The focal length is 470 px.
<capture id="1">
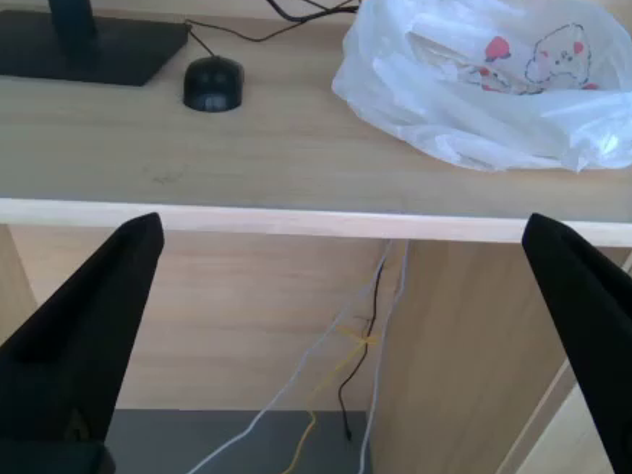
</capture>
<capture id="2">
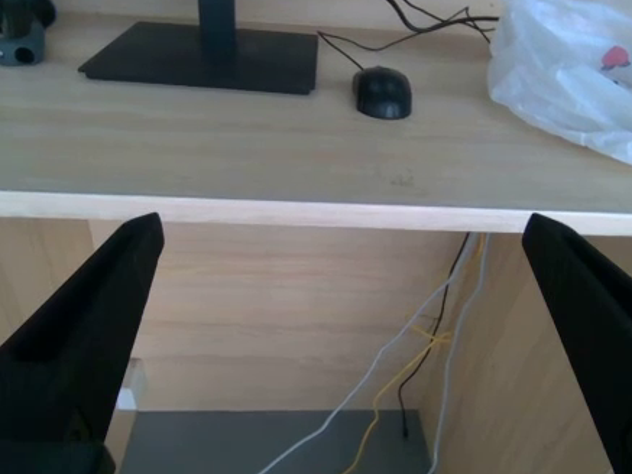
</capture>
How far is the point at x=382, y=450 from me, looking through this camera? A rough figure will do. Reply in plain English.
It's roughly 47 inches from the lens.

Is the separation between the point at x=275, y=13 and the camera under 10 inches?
no

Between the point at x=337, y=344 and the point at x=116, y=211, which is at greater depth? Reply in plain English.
The point at x=337, y=344 sits farther back.

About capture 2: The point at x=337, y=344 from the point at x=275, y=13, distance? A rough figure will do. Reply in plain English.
Just about 29 inches.

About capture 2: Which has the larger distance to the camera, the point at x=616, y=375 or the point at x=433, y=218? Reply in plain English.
The point at x=433, y=218 is the more distant one.

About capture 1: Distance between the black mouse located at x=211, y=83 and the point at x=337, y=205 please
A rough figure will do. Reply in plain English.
Just about 8 inches.

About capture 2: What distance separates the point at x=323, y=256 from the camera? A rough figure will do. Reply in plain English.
It's 38 inches away.

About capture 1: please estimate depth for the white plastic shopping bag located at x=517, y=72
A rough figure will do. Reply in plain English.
Its depth is about 21 inches.

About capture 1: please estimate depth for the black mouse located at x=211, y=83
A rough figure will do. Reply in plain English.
That's 17 inches.

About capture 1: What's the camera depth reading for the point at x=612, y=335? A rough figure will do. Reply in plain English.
Around 4 inches.

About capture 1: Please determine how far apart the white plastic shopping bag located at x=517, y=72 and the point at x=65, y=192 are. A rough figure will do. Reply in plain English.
It comes to 19 inches.

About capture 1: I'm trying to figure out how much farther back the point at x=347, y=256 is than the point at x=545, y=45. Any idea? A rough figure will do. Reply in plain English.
Around 17 inches deeper.

